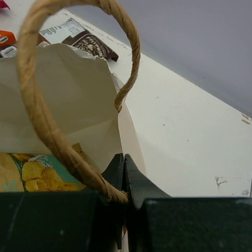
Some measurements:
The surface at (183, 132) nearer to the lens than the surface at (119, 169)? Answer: no
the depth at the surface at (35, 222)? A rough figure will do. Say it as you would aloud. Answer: three centimetres
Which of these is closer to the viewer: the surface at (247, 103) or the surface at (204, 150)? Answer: the surface at (204, 150)
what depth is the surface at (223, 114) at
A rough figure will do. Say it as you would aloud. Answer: sixty-three centimetres
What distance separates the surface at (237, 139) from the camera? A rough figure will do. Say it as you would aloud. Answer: sixty centimetres
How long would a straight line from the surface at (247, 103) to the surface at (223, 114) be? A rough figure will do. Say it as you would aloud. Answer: eleven centimetres
